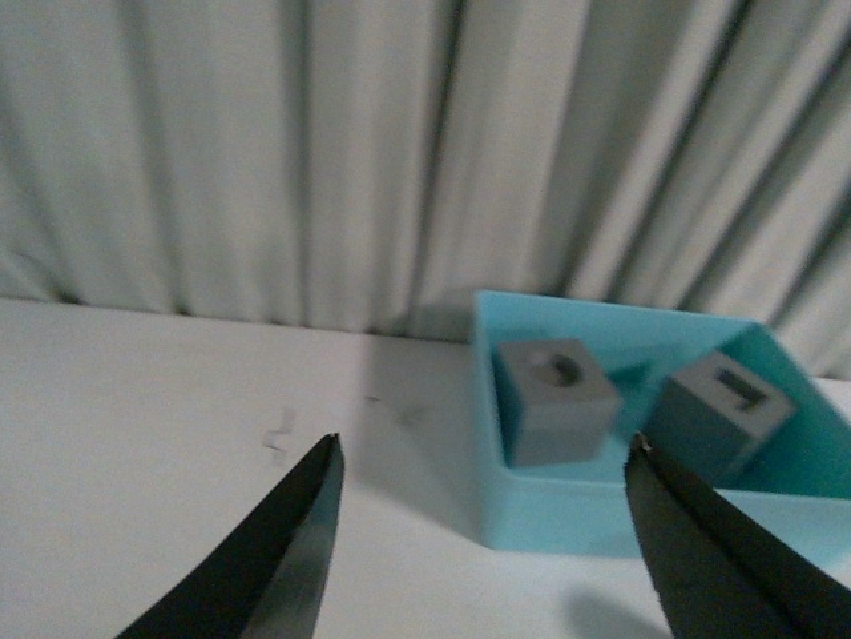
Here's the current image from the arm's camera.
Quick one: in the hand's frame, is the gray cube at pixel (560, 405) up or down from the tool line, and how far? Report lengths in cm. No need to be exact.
It's 21 cm down in the gripper's frame.
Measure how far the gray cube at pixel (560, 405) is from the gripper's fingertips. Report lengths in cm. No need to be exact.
Close to 36 cm.
